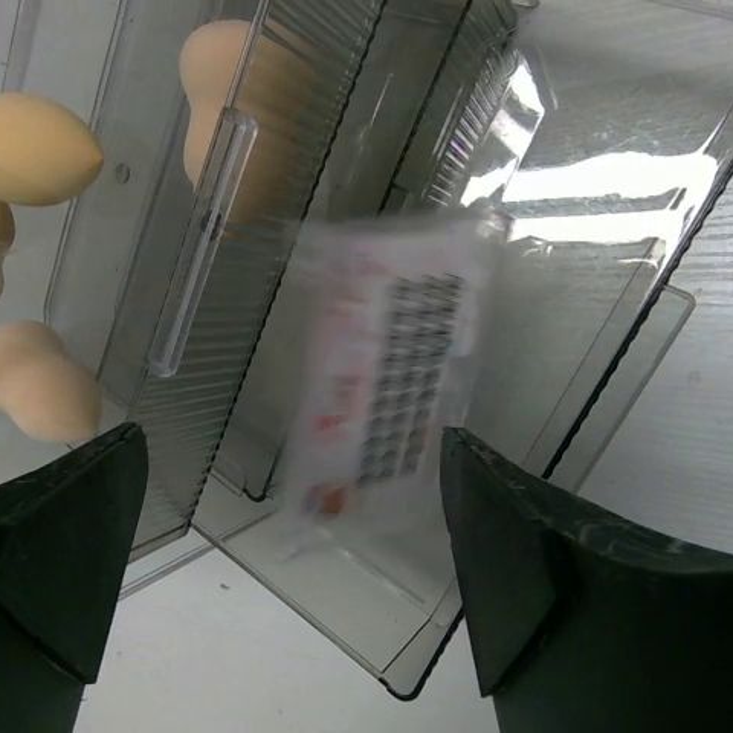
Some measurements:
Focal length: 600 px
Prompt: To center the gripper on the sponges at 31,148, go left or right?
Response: left

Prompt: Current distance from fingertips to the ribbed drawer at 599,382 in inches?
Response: 6.4 in

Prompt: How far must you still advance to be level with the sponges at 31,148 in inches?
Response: 4.4 in

